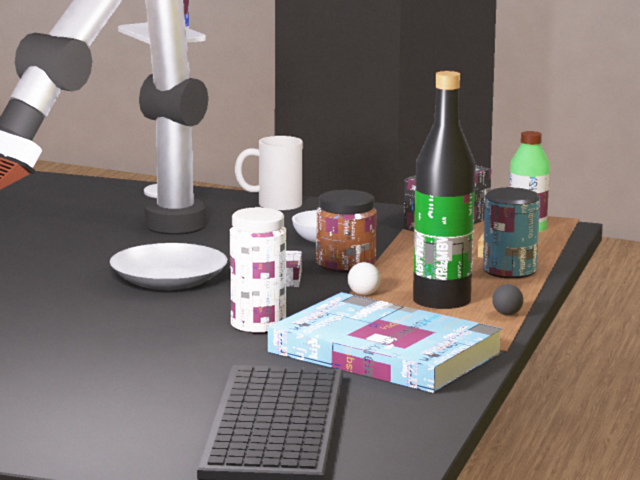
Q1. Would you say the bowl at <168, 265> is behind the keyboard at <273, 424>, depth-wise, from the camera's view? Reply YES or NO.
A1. YES

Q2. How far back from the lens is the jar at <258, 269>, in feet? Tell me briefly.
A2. Somewhere near 7.9 ft.

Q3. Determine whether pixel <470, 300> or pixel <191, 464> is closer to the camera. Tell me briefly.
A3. Pixel <191, 464> is closer to the camera.

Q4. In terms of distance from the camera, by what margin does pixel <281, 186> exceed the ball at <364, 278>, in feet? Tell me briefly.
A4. About 1.3 ft further away.

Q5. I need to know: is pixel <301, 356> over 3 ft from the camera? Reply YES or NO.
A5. YES

